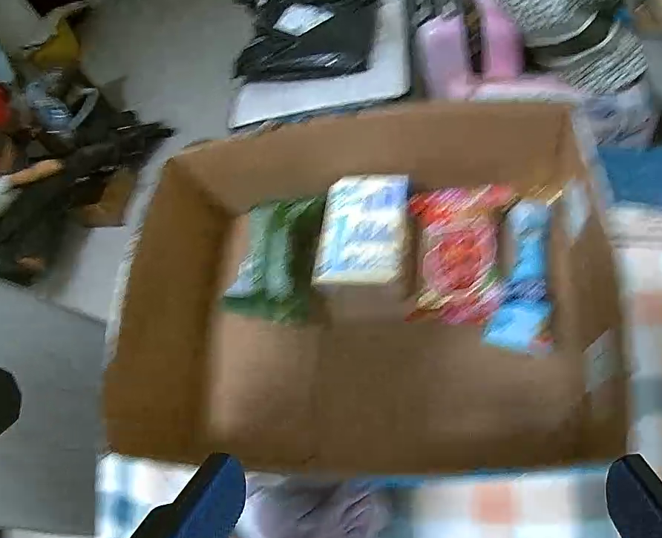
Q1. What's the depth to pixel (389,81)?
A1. Approximately 920 millimeters

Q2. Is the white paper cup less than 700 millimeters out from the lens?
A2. I can't see the white paper cup here.

